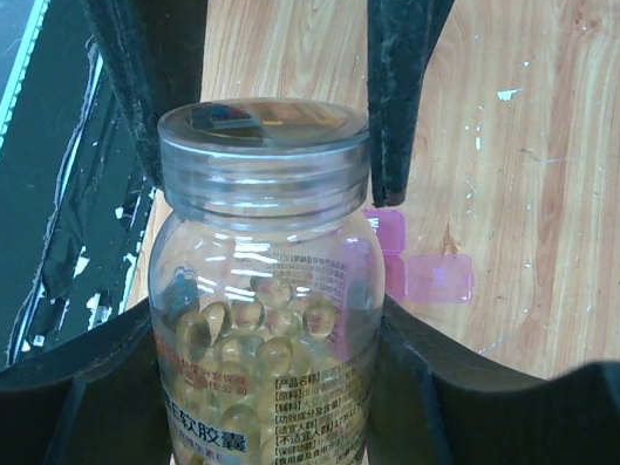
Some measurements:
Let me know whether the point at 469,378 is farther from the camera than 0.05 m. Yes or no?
yes
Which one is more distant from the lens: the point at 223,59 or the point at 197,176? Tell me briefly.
Looks like the point at 223,59.
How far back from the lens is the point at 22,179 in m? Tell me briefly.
Roughly 0.310 m from the viewpoint.
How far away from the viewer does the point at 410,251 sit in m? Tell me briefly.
0.305 m, roughly.
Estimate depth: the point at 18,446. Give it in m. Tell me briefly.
Close to 0.054 m.
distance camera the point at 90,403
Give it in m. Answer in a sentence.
The camera is 0.071 m from the point at 90,403.
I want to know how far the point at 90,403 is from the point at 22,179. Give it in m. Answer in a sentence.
My estimate is 0.298 m.
